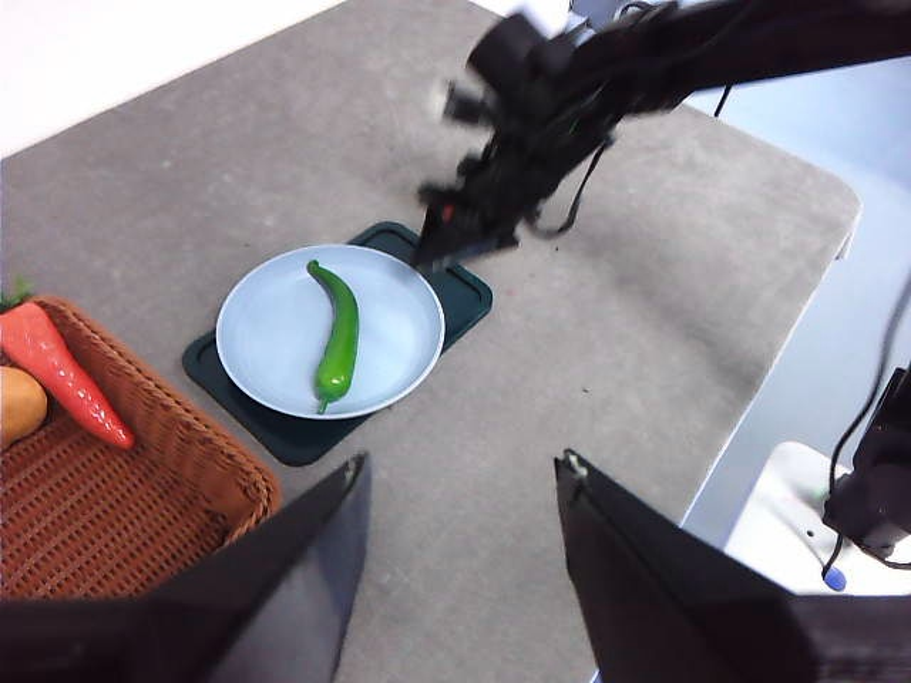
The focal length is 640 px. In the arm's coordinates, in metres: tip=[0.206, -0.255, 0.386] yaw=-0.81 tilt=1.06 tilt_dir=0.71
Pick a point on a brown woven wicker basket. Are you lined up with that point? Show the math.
Brown woven wicker basket: pixel (103, 520)
Where the gripper would land if lowered vertically: below the picture
Error right in the picture ≈ -0.237 m
Error up in the picture ≈ 0.143 m
Picture right, in the arm's axes = (cos(yaw), sin(yaw)) = (cos(-0.81), sin(-0.81)) = (0.689, -0.724)
Picture up, in the arm's axes = (-sin(yaw), cos(yaw)) = (0.724, 0.689)
Move = error right × picture right + error up × picture up = -0.237 × (0.689, -0.724) + 0.143 × (0.724, 0.689) = (-0.060, 0.270) m
Goal = tip + move = (0.206, -0.255) + (-0.060, 0.270) = (0.146, 0.015) m
Distance to move = √((-0.060)² + 0.270²) = 0.277 m
Lined up (within 0.02 m)? 0.277 ≥ 0.02, so no
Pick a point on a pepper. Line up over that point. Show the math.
Pepper: pixel (336, 366)
Where the gripper would land if lowered vertically: below the picture
Error right in the picture ≈ -0.086 m
Error up in the picture ≈ 0.284 m
Picture right, in the arm's axes = (cos(yaw), sin(yaw)) = (cos(-0.81), sin(-0.81)) = (0.689, -0.724)
Picture up, in the arm's axes = (-sin(yaw), cos(yaw)) = (0.724, 0.689)
Move = error right × picture right + error up × picture up = -0.086 × (0.689, -0.724) + 0.284 × (0.724, 0.689) = (0.146, 0.258) m
Goal = tip + move = (0.206, -0.255) + (0.146, 0.258) = (0.352, 0.003) m
Distance to move = √(0.146² + 0.258²) = 0.296 m
Lined up before the move (within 0.02 m)? 0.296 ≥ 0.02, so no
